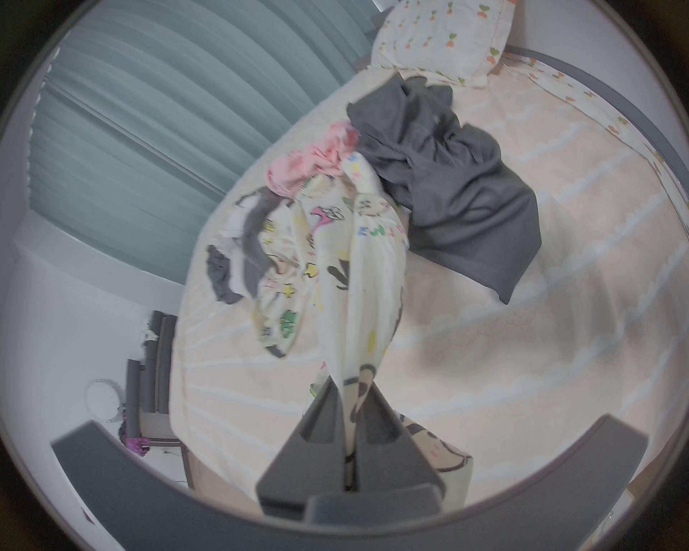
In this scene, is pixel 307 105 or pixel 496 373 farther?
pixel 307 105

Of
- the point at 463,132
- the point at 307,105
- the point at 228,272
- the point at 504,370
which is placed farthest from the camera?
the point at 307,105

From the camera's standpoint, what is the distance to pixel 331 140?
0.27 meters

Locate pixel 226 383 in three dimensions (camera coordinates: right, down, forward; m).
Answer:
(-0.270, 0.248, 0.348)

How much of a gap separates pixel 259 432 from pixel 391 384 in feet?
0.87

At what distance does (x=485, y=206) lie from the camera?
0.14 metres

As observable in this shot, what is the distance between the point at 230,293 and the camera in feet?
1.36

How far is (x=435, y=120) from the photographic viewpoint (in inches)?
5.92

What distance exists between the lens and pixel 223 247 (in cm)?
36.5

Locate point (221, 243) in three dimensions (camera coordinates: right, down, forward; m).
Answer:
(-0.271, -0.070, 0.364)

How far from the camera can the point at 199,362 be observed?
0.48m

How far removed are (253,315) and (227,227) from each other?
228 mm

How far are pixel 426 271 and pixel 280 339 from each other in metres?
0.24

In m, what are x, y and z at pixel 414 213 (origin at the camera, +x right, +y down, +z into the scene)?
(0.069, -0.061, 0.171)

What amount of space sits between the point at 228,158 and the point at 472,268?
1.56 meters

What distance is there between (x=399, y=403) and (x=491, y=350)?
10.1cm

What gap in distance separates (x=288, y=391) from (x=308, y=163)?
14.91 inches

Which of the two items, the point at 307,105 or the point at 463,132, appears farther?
the point at 307,105

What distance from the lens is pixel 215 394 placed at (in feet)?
1.20

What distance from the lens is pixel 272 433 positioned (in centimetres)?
23.2

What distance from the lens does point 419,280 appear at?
19.2 centimetres

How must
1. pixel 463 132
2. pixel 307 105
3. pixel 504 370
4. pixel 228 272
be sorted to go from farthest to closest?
pixel 307 105, pixel 228 272, pixel 463 132, pixel 504 370
